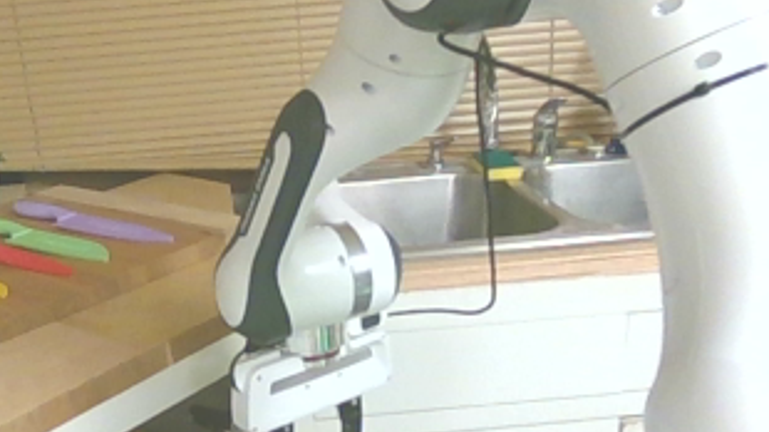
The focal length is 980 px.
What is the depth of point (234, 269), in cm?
88.4
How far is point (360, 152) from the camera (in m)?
0.781
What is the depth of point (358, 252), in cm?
91.0
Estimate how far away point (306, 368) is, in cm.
104.6
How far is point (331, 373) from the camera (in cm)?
106.5
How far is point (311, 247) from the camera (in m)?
0.901
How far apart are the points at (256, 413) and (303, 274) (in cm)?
19.8
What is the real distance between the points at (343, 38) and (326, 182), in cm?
11.4
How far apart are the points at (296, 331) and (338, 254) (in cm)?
8.1
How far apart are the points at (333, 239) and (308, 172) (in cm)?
13.5
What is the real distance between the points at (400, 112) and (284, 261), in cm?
17.1
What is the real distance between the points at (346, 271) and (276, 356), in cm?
16.5
